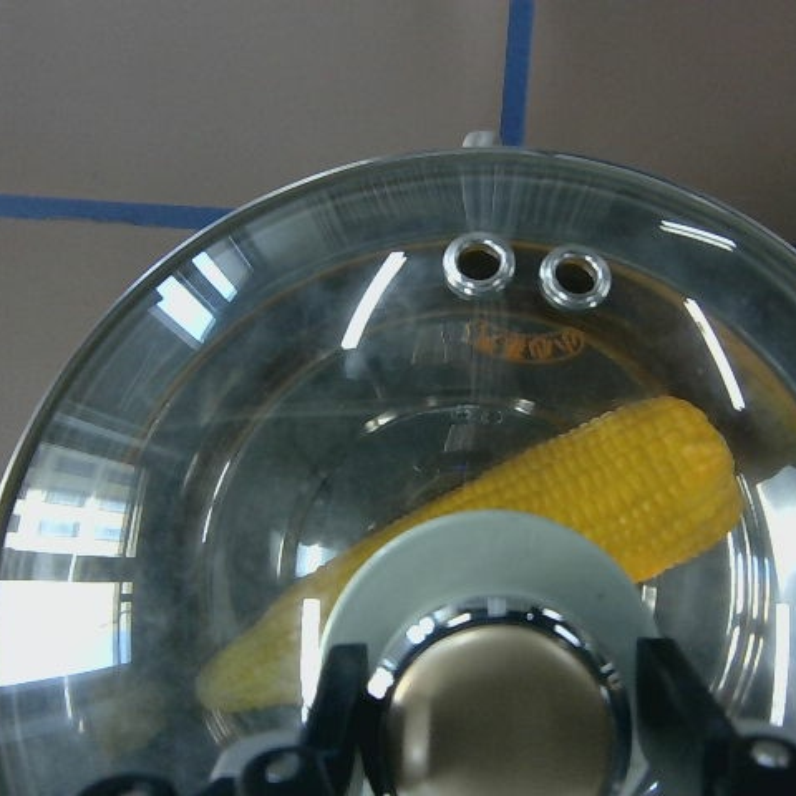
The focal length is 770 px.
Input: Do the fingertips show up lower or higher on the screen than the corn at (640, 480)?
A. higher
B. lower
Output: B
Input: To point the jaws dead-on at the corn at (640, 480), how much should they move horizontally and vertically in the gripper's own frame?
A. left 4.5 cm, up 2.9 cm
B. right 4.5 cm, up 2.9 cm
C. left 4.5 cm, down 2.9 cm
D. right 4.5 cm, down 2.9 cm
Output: B
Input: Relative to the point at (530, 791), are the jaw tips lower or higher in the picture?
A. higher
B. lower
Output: A
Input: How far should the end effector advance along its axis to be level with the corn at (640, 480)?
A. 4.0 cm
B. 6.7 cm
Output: B
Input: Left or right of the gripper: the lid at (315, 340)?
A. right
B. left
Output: B
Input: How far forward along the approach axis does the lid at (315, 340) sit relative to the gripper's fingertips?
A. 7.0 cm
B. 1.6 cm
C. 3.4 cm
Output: A
